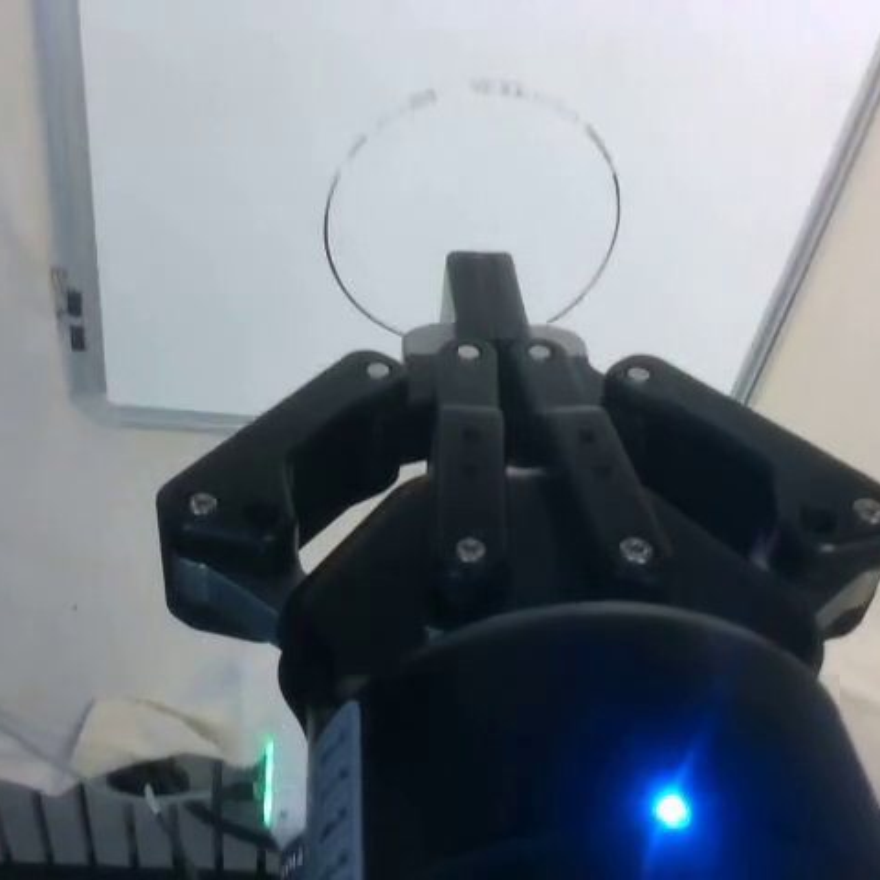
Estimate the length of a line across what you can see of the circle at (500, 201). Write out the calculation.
Real size ≈ 15.3 cm
Edges: (323, 217), (620, 191)
Size in the image = sqrt((620 - 323)^2 + (217 - 191)^2) = 298 px
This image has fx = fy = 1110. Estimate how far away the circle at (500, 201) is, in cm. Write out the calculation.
Depth = focal length * real size / size in the image = 1110 * 15.3 / 298 = 57.0 cm
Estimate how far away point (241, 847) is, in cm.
105.8
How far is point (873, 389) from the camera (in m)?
0.652
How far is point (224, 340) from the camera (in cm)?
64.1
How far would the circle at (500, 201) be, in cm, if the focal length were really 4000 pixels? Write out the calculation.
Depth = focal length * real size / size in the image = 4000 * 15.3 / 298 = 205.4 cm
